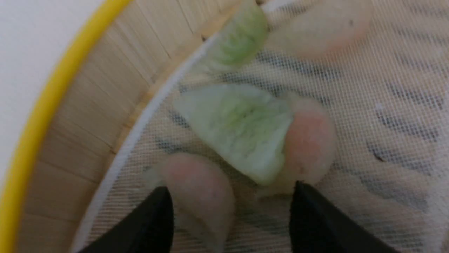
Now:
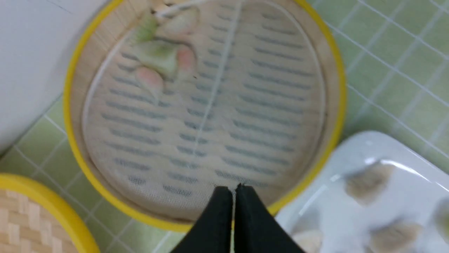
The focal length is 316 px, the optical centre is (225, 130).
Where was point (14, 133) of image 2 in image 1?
out of view
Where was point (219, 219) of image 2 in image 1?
on the gripper
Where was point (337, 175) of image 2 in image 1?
out of view
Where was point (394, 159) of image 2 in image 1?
out of view
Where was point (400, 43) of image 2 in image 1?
out of view
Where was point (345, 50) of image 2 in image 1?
out of view
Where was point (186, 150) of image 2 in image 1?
out of view
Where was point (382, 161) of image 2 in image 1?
out of view
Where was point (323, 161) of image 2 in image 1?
out of view
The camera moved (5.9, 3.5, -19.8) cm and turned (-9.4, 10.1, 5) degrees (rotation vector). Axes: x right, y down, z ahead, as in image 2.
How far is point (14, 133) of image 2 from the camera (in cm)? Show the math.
In image 1: out of view, so can't triangulate
Depth by eye ≈ 33.9 cm
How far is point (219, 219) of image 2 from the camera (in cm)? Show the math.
In image 1: it moves with the camera, so can't triangulate
Depth by eye ≈ 8.9 cm
